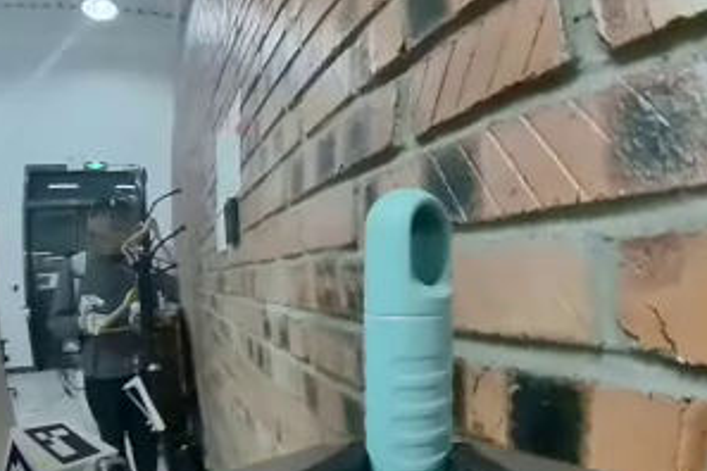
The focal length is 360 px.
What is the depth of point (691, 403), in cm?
10.7
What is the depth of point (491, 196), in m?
0.18
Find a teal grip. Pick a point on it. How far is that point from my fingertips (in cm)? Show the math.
Where the fingertips would meet: pixel (387, 436), depth ≈ 10.7 cm
Teal grip: pixel (408, 255), depth ≈ 9.5 cm
Forward = object depth - fingertip depth = 9.5 - 10.7 = -1.2 cm
Right of the fingertips ≈ 0.7 cm
Down from the fingertips ≈ -5.6 cm
Distance = sqrt(forward^2 + right^2 + down^2) = sqrt((-1.2)^2 + 0.7^2 + (-5.6)^2) = 5.8 cm
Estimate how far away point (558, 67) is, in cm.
14.2
